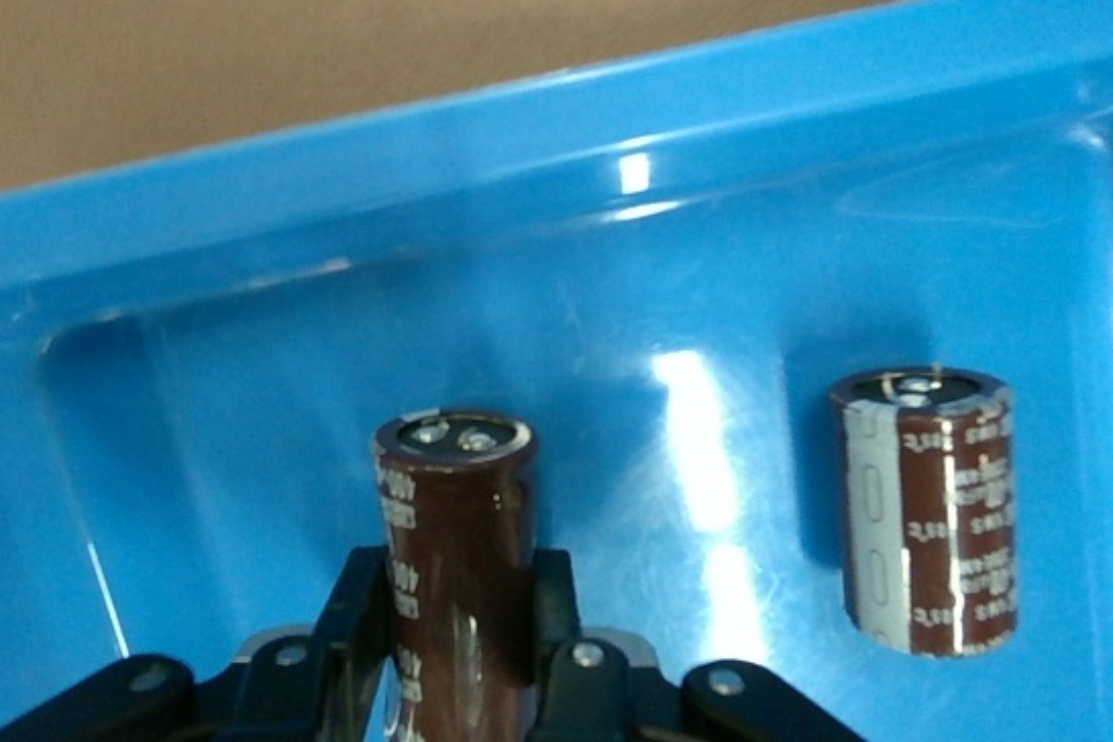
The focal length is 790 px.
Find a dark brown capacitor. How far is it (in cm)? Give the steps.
Pixel: (453, 467)
Edges: (394, 595), (531, 595)
Size in pixels = 531 − 394 = 137 px
Real size ≈ 2.3 cm
Distance = focal length × real size / size in pixels = 790 × 2.3 / 137 = 13.3 cm
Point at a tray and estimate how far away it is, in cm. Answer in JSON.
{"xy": [127, 376], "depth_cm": 15.6}
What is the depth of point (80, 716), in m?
0.102
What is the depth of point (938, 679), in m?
0.170
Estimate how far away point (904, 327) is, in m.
0.156
